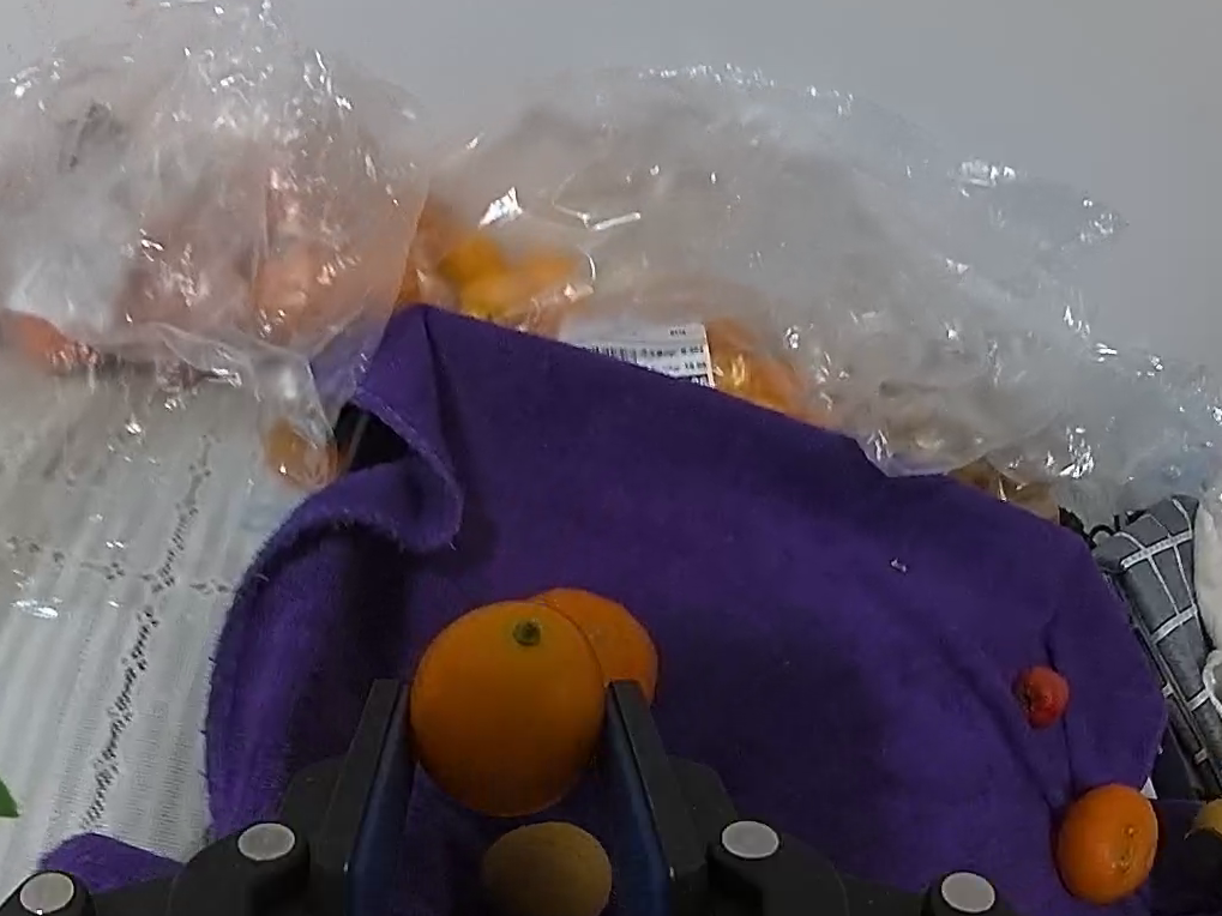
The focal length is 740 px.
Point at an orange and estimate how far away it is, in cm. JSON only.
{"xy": [507, 709], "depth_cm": 10.5}
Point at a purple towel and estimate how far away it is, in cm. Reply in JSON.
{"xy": [757, 523], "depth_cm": 25.0}
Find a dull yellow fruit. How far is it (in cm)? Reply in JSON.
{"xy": [547, 877], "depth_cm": 12.7}
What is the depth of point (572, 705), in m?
0.11
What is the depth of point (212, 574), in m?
0.18
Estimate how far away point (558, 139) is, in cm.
26.3
